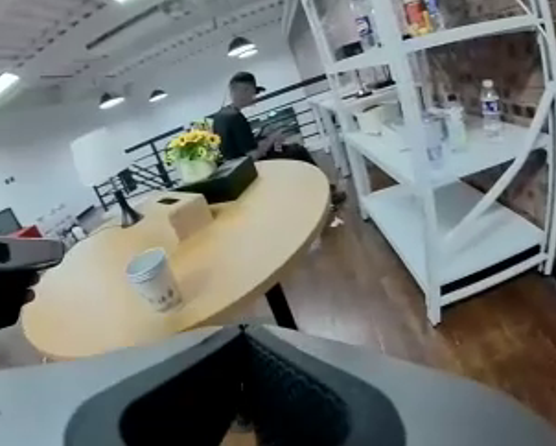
Is the cup at (x=148, y=275) more remote from the camera than pixel (x=46, y=4)?
No.
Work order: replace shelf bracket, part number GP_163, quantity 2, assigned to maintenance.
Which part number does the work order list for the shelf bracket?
The work order lists part number GP_163 for the shelf bracket.
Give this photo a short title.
Round table beside white shelves
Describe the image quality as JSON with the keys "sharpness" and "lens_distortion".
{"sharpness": "soft", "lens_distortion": "wide-angle, with curved edges"}
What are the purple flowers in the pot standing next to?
The flowers are yellow, not purple, and they stand by a black box.
